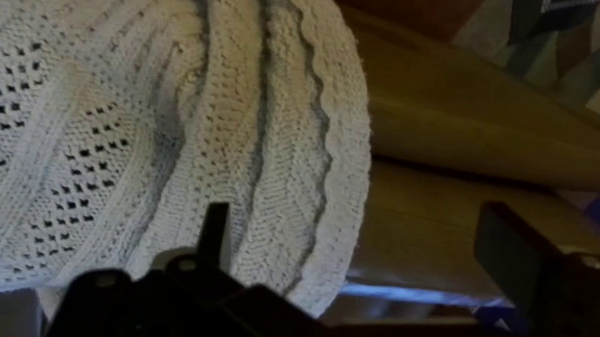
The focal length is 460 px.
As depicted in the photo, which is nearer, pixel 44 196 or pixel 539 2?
pixel 44 196

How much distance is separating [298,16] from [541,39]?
1391 mm

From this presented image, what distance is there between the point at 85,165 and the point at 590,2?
5.276 ft

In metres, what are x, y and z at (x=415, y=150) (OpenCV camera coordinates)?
(0.120, -0.019, 0.492)

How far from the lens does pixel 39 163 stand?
290 millimetres

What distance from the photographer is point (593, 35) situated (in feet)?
5.153

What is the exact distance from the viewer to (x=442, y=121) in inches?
19.48

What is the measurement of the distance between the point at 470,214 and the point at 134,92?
38.1 centimetres

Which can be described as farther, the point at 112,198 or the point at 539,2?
the point at 539,2

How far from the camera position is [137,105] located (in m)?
0.310

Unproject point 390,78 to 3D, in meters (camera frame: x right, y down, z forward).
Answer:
(0.100, -0.100, 0.519)

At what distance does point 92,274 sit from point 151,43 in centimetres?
23.7

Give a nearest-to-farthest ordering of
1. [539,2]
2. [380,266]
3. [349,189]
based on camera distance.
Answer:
[349,189]
[380,266]
[539,2]

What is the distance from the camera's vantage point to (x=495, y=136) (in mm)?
533

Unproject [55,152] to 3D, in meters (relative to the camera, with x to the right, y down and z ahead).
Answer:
(-0.160, -0.010, 0.289)

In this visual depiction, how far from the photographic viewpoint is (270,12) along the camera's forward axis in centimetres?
34.3

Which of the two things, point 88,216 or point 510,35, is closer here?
point 88,216

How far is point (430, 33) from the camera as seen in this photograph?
1284 mm

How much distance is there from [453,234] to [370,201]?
0.101 metres

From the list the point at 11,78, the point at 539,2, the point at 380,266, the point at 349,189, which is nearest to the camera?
the point at 11,78

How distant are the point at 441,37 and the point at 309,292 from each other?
1.149 meters

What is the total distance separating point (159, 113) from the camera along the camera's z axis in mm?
318

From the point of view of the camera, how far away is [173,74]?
0.309m
